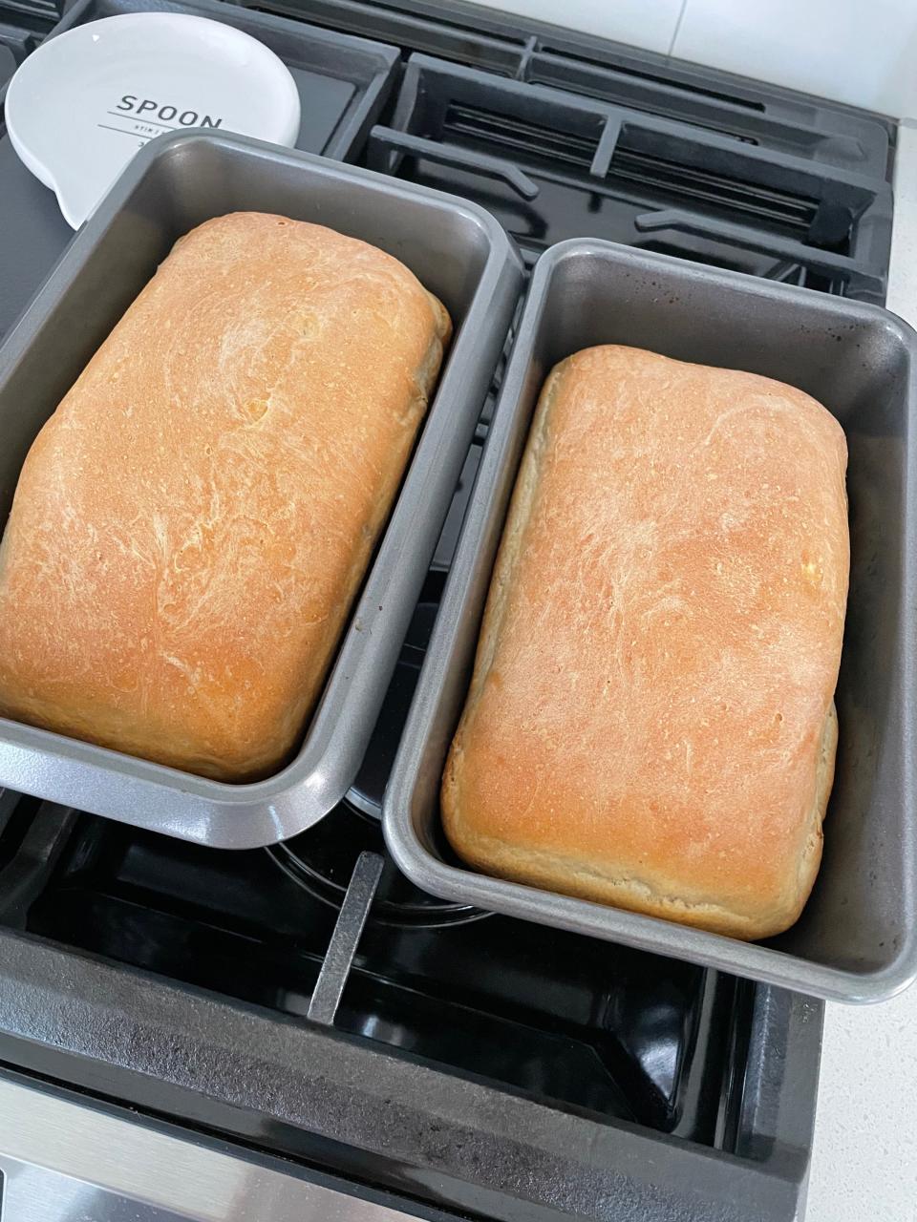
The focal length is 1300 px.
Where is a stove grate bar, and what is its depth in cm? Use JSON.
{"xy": [345, 938], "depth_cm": 41.4}
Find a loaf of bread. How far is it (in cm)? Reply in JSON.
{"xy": [662, 649], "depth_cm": 43.6}
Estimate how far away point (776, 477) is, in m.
0.471
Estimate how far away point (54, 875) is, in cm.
45.5
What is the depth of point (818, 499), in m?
0.473
